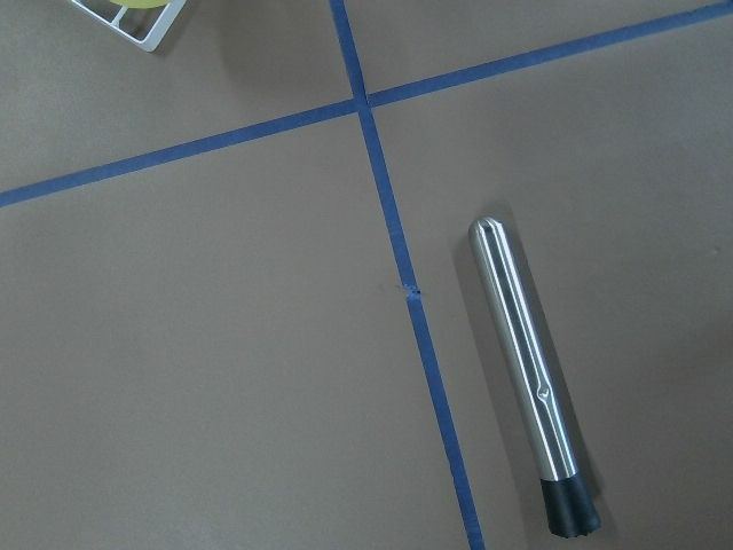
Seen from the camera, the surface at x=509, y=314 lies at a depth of 34.7 centimeters.
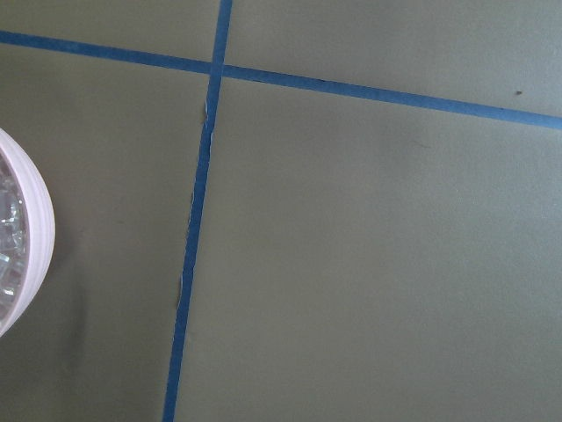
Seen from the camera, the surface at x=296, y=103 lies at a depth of 34.4 centimeters.
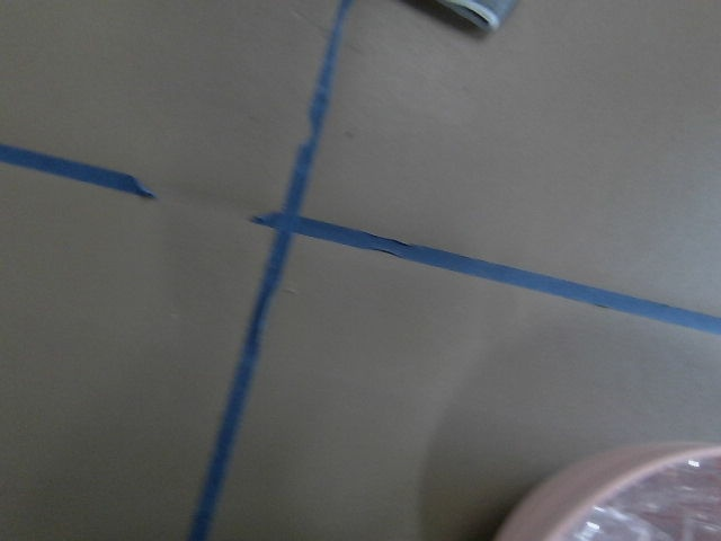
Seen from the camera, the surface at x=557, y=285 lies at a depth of 30.7 centimeters.
